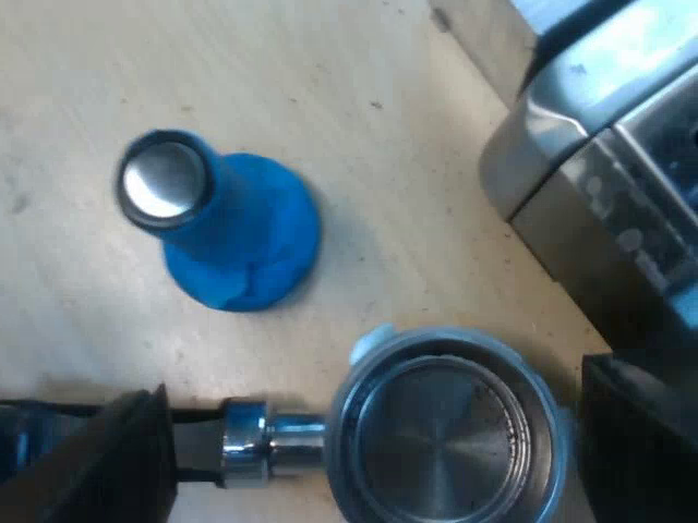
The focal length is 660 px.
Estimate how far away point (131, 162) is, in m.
0.14
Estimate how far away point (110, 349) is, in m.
0.21
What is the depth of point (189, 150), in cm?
14.3
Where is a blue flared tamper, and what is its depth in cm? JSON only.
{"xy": [233, 218], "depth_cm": 15.6}
